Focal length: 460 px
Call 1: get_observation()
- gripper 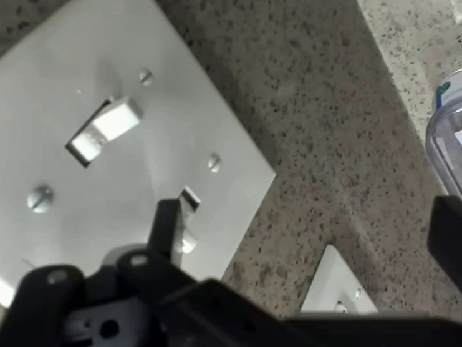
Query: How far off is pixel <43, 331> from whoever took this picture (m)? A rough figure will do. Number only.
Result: 0.09
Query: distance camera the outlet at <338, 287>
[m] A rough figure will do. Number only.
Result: 0.25
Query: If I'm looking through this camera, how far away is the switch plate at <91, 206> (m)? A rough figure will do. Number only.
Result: 0.15
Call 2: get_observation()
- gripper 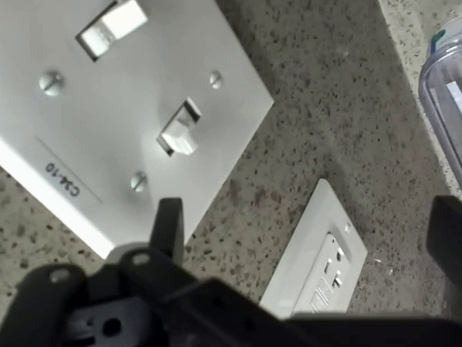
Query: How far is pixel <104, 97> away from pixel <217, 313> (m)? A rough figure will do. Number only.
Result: 0.09
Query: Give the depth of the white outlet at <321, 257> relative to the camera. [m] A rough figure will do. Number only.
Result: 0.25
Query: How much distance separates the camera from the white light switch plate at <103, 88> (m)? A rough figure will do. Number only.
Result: 0.16
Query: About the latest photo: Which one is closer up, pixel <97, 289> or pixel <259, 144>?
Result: pixel <97, 289>
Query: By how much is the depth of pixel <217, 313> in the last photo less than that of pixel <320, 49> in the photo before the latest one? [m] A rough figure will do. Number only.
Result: 0.18
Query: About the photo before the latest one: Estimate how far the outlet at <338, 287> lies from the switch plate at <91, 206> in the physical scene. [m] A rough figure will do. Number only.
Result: 0.16
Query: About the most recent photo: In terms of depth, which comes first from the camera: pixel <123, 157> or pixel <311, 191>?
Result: pixel <123, 157>
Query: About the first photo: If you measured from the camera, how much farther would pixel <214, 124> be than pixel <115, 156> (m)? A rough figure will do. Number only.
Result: 0.04
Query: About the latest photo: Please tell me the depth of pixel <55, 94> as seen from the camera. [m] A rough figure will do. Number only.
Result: 0.14
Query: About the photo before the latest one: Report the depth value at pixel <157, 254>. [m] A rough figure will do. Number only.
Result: 0.12
